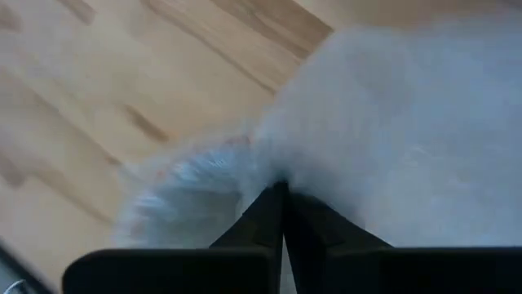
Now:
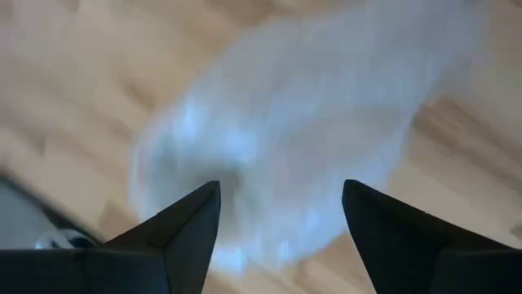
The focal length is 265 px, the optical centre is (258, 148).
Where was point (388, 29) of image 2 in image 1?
[470, 66]
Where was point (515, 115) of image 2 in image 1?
out of view
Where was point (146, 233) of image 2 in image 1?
on the gripper
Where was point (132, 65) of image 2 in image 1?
[141, 91]
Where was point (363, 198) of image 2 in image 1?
on the gripper
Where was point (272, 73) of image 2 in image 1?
[317, 111]
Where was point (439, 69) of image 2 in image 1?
out of view
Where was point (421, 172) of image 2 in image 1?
hidden
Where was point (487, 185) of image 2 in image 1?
out of view
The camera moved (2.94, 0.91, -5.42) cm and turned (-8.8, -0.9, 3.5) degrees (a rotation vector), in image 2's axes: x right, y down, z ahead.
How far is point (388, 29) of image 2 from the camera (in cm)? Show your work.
Match in image 1: (470, 66)
Lens distortion: small
Without the rotation = (470, 66) rotated by (8.8, 0.9, -3.5) degrees = (484, 3)
Disparity in x = 484 - 388 = 96 px
Pixels from centre = 484 - 258 = 226 px
Depth = (focal length · move right - pixels from centre · move ahead) / disparity = (265 · 2.94 - 226 · (-5.42)) / 96 = (779.1 - (-1224.92)) / 96 = 2004.02 / 96 = 20.9 cm
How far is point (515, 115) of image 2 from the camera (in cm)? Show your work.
Match in image 1: out of view, so can't triangulate
Depth by eye ≈ 20.5 cm
